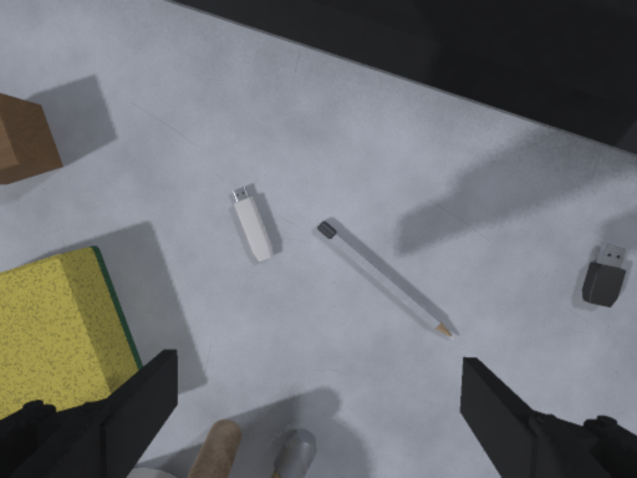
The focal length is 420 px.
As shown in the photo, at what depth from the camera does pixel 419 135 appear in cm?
24.5

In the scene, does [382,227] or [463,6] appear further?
[463,6]

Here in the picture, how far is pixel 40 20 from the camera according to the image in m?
0.241

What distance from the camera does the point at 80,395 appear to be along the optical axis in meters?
0.228

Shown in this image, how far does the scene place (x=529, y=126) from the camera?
0.244 metres

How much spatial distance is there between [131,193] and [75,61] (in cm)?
8.1

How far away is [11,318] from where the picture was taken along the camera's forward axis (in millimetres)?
224

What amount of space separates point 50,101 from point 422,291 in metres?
0.246

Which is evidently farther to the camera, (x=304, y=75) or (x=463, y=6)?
(x=463, y=6)

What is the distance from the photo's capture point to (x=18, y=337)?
225 mm

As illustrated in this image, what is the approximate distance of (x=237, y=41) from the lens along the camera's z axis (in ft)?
0.791

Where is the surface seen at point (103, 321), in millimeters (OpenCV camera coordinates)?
(-120, 46, 238)

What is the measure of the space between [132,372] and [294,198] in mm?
140

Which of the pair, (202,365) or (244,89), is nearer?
(244,89)

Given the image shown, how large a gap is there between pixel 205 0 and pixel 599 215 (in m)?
0.848

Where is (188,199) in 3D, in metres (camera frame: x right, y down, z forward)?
(-0.077, -0.023, 0.252)

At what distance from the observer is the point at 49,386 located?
22.8 cm
